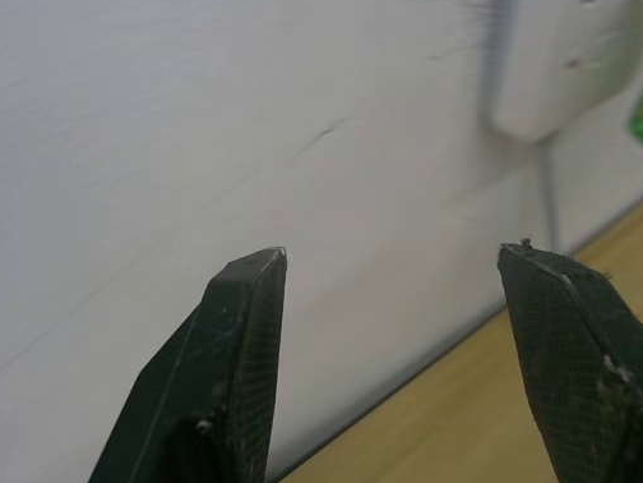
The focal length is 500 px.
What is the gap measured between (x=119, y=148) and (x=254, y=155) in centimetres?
4.6

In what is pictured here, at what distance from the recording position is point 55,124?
0.139 metres

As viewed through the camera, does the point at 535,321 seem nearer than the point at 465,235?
Yes

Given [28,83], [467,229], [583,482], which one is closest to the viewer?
[583,482]

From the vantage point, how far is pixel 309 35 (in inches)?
6.54

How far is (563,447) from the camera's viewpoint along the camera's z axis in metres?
0.072

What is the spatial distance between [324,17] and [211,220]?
0.081m

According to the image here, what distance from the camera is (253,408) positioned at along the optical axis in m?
0.071

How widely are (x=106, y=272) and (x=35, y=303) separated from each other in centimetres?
2.2

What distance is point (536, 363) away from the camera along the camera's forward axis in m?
0.081

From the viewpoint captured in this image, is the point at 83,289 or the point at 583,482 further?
the point at 83,289

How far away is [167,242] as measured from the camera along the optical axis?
179 millimetres

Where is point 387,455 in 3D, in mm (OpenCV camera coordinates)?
(40, 130, 307)

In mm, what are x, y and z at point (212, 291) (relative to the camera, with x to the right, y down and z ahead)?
(-16, 8, 77)

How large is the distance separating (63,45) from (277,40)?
0.205 ft

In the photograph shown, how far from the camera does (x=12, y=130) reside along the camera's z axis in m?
0.134

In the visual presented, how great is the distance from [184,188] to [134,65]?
4.4 centimetres

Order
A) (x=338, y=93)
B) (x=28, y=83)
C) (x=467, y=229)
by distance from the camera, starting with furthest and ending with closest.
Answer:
(x=467, y=229), (x=338, y=93), (x=28, y=83)

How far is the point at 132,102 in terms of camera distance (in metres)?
0.147

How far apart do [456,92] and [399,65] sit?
39 mm

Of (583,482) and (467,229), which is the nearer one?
(583,482)

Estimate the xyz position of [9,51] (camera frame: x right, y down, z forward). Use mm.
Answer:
(-77, -47, 125)

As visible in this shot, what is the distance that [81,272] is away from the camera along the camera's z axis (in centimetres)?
16.7
